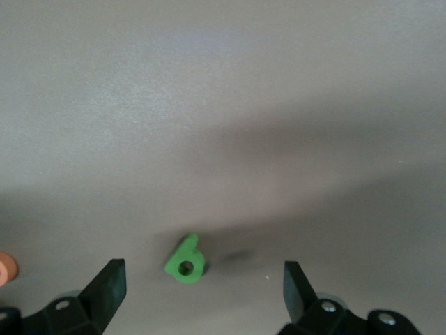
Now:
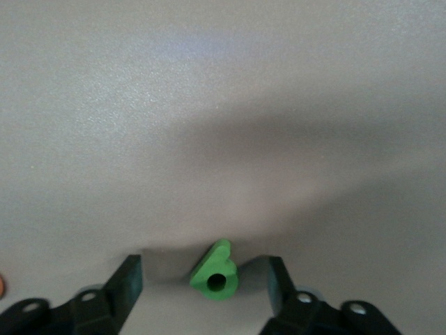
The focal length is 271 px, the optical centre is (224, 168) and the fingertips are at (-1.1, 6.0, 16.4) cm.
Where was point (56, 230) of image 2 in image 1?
[58, 224]
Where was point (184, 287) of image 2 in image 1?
[160, 272]
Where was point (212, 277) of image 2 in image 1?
[182, 263]
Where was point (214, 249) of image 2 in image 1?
[184, 241]
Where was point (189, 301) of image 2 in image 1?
[164, 283]
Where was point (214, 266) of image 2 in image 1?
[184, 254]
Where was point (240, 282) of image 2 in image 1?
[207, 268]
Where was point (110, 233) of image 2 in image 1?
[102, 227]
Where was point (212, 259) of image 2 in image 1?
[182, 249]
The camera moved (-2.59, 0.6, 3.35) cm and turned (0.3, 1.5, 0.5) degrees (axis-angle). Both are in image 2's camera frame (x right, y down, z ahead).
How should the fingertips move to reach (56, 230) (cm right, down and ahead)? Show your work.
Match in image 1: (58, 224)
Lens distortion: small
Corrected for the turn = (58, 224) rotated by (-0.3, -1.5, -0.5) degrees = (48, 228)
Shift in x = 48 - 56 = -8 px, too small to triangulate
Estimated depth ~ 15.7 cm
Right of the camera ~ -9.9 cm
Down from the camera ~ 3.6 cm
Offset = (right, down, depth) - fingertips = (-9.9, 3.6, 15.7) - (-1.1, 6.0, 16.4) = (-8.8, -2.4, -0.7) cm
Between the fingers? no
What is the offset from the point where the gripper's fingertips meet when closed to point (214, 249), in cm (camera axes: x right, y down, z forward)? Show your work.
Match in image 1: (184, 241)
Lens distortion: small
Corrected for the turn = (184, 241) rotated by (-0.3, -1.5, -0.5) degrees = (177, 243)
Shift in x = 177 - 214 = -37 px
Pixels from centre = 177 - 224 = -47 px
Depth = (focal length * move right - pixels from centre * move ahead) / shift = (271 * (-2.59) - (-47) * 3.35) / (-37) = (-701.89 - (-157.45)) / (-37) = -544.44 / (-37) = 14.7 cm
Right of the camera = (x - centre x) * depth / focal length = (214 - 224) * 14.7 / 271 = -0.5 cm
Down from the camera = (y - centre y) * depth / focal length = (249 - 168) * 14.7 / 271 = 4.4 cm
Offset = (right, down, depth) - fingertips = (-0.5, 4.4, 14.7) - (-1.1, 6.0, 16.4) = (0.6, -1.6, -1.7) cm
Between the fingers? maybe
